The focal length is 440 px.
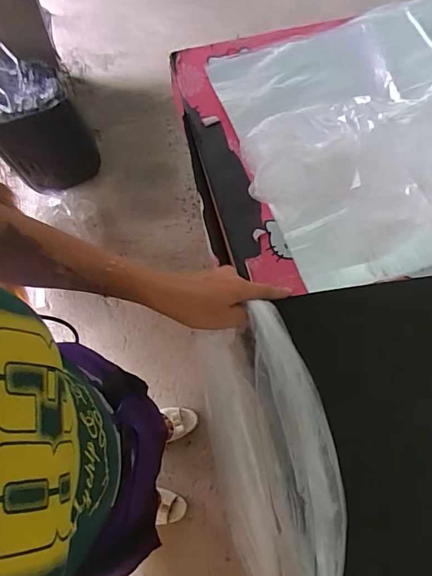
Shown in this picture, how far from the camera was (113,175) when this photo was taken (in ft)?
6.127

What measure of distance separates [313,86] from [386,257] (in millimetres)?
327

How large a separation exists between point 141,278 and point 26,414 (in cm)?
23.2

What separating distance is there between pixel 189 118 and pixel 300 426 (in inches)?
20.26

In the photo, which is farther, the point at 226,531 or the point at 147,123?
the point at 147,123

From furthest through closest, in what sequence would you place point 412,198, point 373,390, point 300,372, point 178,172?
point 178,172, point 412,198, point 373,390, point 300,372

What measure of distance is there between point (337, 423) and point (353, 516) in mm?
119

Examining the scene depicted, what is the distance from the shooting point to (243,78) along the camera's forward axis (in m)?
0.757

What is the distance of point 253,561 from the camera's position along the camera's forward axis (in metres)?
0.454

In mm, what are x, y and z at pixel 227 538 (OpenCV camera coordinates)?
(36, 759, 1277)

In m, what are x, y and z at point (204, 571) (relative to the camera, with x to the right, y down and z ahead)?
(-0.034, 0.851, 1.255)

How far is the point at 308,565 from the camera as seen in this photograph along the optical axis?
16.87 inches

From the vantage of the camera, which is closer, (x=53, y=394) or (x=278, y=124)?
(x=53, y=394)

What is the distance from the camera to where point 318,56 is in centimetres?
78.3

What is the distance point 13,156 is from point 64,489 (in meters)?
1.429

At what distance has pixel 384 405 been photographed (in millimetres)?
573

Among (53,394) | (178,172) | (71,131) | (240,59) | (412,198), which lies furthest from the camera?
(178,172)

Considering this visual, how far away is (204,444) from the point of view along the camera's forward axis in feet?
4.558

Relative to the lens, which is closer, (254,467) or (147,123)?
(254,467)

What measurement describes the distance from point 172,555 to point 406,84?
1.337 m

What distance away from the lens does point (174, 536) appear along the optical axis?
4.238 ft

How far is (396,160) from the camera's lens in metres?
0.631

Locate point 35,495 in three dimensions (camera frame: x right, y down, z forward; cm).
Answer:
(-11.1, 12.8, 25.9)
